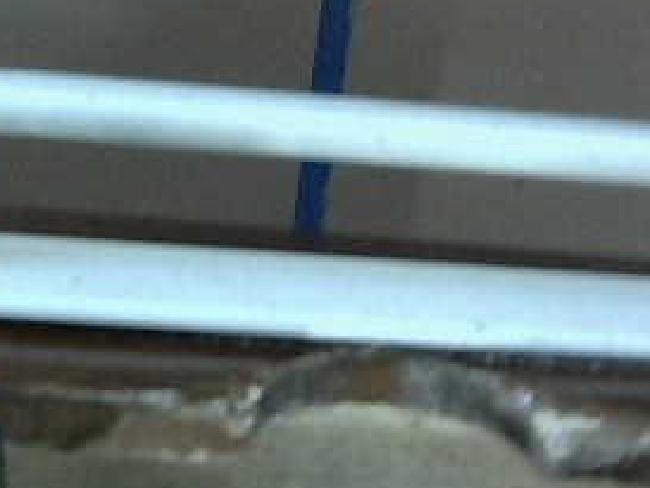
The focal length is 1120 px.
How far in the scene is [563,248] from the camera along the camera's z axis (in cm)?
36.1

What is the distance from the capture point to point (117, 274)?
0.724ft

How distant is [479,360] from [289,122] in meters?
0.059

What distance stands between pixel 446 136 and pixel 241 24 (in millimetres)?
125

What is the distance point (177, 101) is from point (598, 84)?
0.174m

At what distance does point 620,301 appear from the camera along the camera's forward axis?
238 millimetres

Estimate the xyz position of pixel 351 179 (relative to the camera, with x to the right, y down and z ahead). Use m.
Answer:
(0.008, -0.020, 0.346)

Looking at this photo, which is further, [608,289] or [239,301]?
[608,289]

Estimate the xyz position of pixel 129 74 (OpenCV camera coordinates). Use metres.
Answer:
(-0.058, -0.050, 0.328)

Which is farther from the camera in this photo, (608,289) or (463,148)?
(608,289)

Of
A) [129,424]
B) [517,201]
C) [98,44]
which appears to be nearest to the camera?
[129,424]

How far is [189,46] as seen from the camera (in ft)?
1.070

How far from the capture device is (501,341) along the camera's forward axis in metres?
0.220

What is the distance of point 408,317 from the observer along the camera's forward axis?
0.715 feet

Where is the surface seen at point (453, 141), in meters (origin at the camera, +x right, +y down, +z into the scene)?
(0.025, -0.020, 0.220)

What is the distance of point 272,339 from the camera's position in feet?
0.711

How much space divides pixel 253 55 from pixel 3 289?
0.465 ft

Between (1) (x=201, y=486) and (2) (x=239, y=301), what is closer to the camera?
(2) (x=239, y=301)

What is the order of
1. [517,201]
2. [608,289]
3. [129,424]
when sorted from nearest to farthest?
[129,424] < [608,289] < [517,201]

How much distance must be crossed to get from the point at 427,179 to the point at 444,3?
5.5cm

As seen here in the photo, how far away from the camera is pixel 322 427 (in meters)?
0.236

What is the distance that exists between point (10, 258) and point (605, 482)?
0.124 meters

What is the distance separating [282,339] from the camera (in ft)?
0.712
